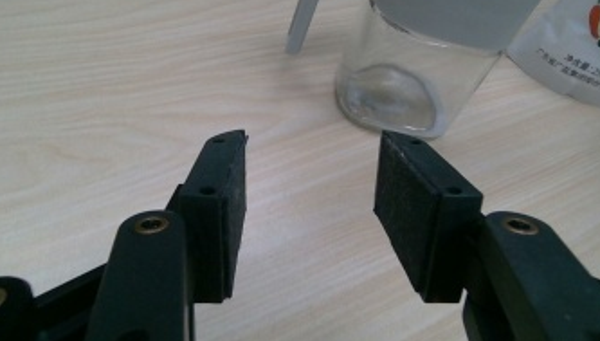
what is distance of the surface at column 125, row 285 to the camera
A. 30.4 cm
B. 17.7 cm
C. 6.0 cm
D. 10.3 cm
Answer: C
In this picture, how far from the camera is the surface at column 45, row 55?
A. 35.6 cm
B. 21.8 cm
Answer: B
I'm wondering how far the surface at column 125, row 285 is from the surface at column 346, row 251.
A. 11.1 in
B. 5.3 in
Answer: B
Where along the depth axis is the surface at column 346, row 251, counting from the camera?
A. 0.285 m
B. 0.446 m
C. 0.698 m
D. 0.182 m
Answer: D
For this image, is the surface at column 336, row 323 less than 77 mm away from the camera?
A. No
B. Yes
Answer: A
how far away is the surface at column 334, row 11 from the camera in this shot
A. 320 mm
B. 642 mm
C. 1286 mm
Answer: A
